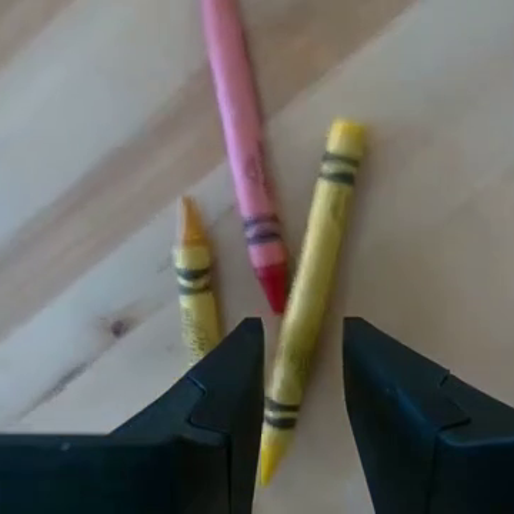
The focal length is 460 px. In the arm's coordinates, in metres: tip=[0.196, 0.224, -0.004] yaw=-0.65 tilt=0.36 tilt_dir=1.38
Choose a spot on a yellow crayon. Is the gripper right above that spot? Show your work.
Yellow crayon: at (307, 291)
Spot straight below the gripper: (308, 337)
Error right in the image ≈ -0.001 m
Error up in the image ≈ 0.011 m
Image right, in the arm's axes = (cos(yaw), sin(yaw)) = (cos(-0.65), sin(-0.65)) = (0.796, -0.605)
Image up, in the arm's axes = (-sin(yaw), cos(yaw)) = (0.605, 0.796)
Move = error right × image right + error up × image up = -0.001 × (0.796, -0.605) + 0.011 × (0.605, 0.796) = (0.006, 0.009) m
Goal = tip + move = (0.196, 0.224) + (0.006, 0.009) = (0.202, 0.233) m
Distance to move = √(0.006² + 0.009²) = 0.011 m
Lined up (within 0.02 m)? 0.011 < 0.02, so yes
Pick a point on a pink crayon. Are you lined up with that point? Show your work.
Pink crayon: at (243, 157)
Spot straight below the gripper: (308, 337)
Error right in the image ≈ -0.015 m
Error up in the image ≈ 0.044 m
Image right, in the arm's axes = (cos(yaw), sin(yaw)) = (cos(-0.65), sin(-0.65)) = (0.796, -0.605)
Image up, in the arm's axes = (-sin(yaw), cos(yaw)) = (0.605, 0.796)
Move = error right × image right + error up × image up = -0.015 × (0.796, -0.605) + 0.044 × (0.605, 0.796) = (0.015, 0.044) m
Goal = tip + move = (0.196, 0.224) + (0.015, 0.044) = (0.211, 0.268) m
Distance to move = √(0.015² + 0.044²) = 0.046 m
Lined up (within 0.02 m)? 0.046 ≥ 0.02, so no
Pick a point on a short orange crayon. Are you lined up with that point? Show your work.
Short orange crayon: at (190, 279)
Spot straight below the gripper: (308, 337)
Error right in the image ≈ -0.029 m
Error up in the image ≈ 0.014 m
Image right, in the arm's axes = (cos(yaw), sin(yaw)) = (cos(-0.65), sin(-0.65)) = (0.796, -0.605)
Image up, in the arm's axes = (-sin(yaw), cos(yaw)) = (0.605, 0.796)
Move = error right × image right + error up × image up = -0.029 × (0.796, -0.605) + 0.014 × (0.605, 0.796) = (-0.015, 0.029) m
Goal = tip + move = (0.196, 0.224) + (-0.015, 0.029) = (0.181, 0.253) m
Distance to move = √((-0.015)² + 0.029²) = 0.033 m
Lined up (within 0.02 m)? 0.033 ≥ 0.02, so no
